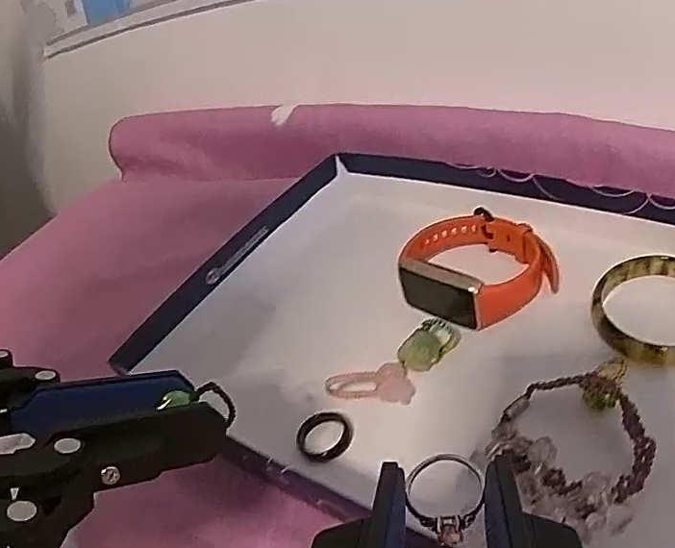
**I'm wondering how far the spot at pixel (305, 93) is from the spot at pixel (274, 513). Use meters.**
0.341 meters

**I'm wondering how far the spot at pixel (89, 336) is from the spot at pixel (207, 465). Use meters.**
0.155 meters

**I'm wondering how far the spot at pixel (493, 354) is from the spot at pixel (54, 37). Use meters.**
0.697 meters

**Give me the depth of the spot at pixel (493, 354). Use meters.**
0.235 meters

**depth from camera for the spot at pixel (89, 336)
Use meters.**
0.346 meters

